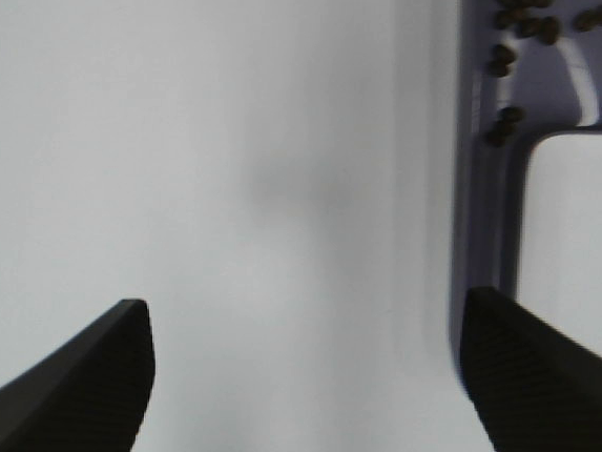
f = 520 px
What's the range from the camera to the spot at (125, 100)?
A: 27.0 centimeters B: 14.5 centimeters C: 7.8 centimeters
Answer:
A: 27.0 centimeters
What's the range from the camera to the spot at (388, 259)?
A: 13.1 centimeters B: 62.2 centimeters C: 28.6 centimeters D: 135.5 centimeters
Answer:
C: 28.6 centimeters
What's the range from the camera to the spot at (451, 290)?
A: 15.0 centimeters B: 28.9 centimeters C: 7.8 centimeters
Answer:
B: 28.9 centimeters
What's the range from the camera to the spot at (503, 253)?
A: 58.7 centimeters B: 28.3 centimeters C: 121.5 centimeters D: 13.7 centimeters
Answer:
B: 28.3 centimeters
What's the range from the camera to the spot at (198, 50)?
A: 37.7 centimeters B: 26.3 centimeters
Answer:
B: 26.3 centimeters
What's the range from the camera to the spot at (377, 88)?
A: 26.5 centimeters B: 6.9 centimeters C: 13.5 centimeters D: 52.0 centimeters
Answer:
A: 26.5 centimeters
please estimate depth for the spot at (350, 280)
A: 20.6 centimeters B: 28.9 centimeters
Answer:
B: 28.9 centimeters
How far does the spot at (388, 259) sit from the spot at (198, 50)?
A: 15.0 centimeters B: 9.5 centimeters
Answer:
A: 15.0 centimeters
